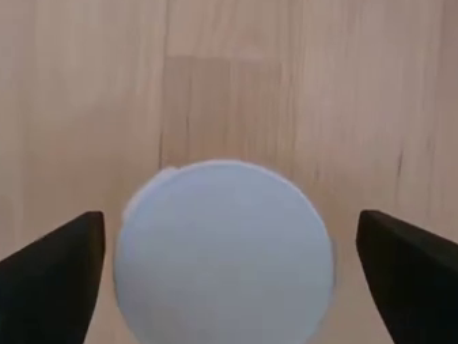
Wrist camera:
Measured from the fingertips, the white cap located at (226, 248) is 0.9 in away.
